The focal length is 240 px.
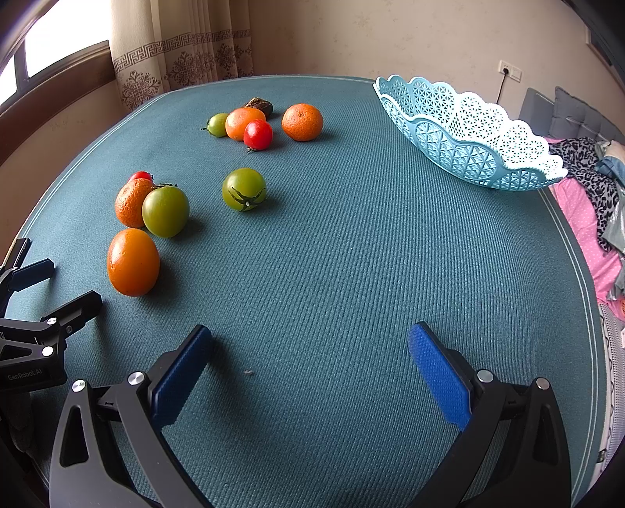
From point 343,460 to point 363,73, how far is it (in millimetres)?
1519

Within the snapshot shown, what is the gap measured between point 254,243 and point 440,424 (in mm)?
143

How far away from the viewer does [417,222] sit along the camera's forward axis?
0.490 feet

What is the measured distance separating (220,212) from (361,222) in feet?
0.32

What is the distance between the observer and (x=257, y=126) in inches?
7.39

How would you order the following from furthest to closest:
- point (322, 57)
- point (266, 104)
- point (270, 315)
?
point (322, 57)
point (266, 104)
point (270, 315)

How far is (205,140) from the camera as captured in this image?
0.746ft

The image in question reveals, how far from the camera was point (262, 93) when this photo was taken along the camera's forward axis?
32.6 cm

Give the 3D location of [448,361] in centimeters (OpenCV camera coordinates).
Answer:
(5.1, 3.8, 7.2)

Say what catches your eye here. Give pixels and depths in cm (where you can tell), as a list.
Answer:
- smaller green tomato (244, 188): 14.1 cm
- pale blue basket (464, 133)

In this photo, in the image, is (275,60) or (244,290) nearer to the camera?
(244,290)

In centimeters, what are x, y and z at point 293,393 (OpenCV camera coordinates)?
(-0.8, 6.0, 9.5)

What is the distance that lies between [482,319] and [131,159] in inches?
14.70

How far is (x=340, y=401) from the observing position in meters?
0.09

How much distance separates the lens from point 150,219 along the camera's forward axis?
129 mm

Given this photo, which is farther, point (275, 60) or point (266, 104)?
point (275, 60)

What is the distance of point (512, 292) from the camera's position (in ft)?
0.37

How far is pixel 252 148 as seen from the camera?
0.657 feet
